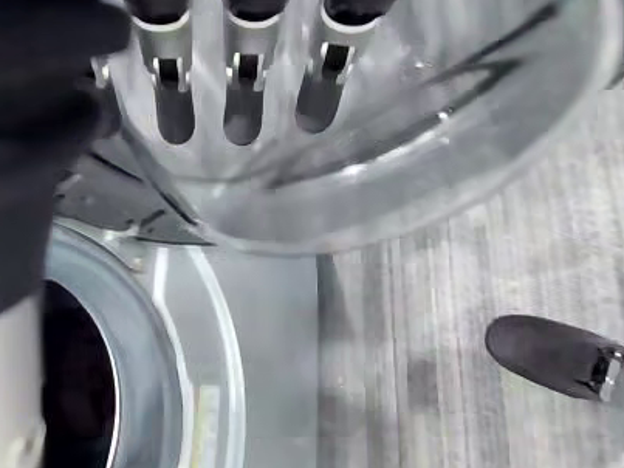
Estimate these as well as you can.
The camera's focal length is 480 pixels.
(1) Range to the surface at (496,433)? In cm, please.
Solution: 54.3 cm
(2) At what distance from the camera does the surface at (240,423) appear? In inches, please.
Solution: 17.6 in
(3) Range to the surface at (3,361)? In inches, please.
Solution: 2.7 in
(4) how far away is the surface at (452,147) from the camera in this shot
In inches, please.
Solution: 7.8 in
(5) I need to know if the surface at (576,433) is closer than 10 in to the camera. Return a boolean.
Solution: false
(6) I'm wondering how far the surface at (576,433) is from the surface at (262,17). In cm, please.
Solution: 53.7 cm
